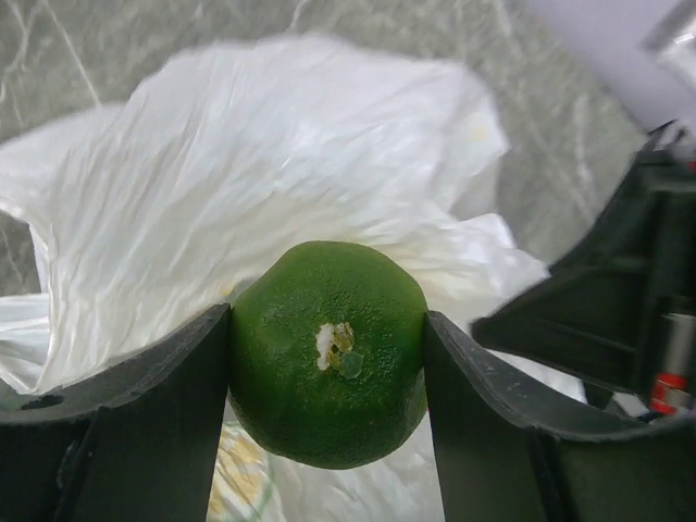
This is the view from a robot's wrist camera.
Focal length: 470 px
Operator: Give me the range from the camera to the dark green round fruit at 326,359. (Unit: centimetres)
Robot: 12.3 cm
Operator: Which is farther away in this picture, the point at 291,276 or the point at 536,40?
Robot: the point at 536,40
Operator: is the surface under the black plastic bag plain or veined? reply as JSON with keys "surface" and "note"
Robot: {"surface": "veined", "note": "the bag is white, not black"}
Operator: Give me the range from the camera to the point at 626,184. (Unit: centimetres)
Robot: 20.3 cm
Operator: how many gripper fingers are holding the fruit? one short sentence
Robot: Two fingers are holding it, one on each side.
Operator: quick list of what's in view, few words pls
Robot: green round fruit, white plastic bag, grey veined surface, black gripper
